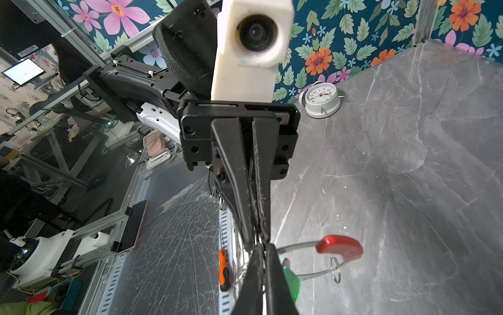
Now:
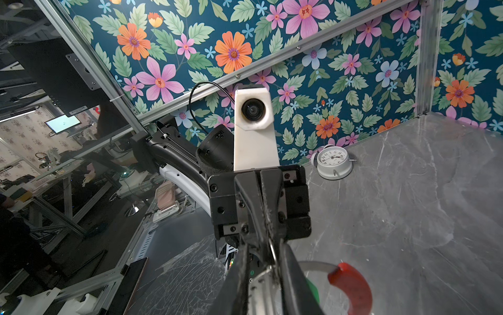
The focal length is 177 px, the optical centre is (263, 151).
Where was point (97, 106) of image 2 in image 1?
[50, 46]
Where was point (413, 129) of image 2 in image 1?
[408, 59]
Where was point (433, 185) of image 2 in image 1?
[416, 117]
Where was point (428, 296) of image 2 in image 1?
[393, 211]
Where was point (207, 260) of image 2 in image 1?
[203, 197]
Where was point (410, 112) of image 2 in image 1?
[408, 40]
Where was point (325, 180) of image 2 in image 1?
[313, 119]
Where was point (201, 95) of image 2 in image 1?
hidden
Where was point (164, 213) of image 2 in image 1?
[157, 160]
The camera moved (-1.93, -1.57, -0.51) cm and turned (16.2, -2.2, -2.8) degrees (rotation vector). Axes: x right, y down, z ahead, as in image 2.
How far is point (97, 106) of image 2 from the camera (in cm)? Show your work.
In image 1: (50, 46)
Lens distortion: small, but non-square pixels can throw off triangulation
Depth by eye ≈ 65.3 cm
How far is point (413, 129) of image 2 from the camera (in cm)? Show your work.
In image 1: (408, 59)
Lens distortion: small, but non-square pixels can throw off triangulation
Depth by eye ≈ 63.8 cm
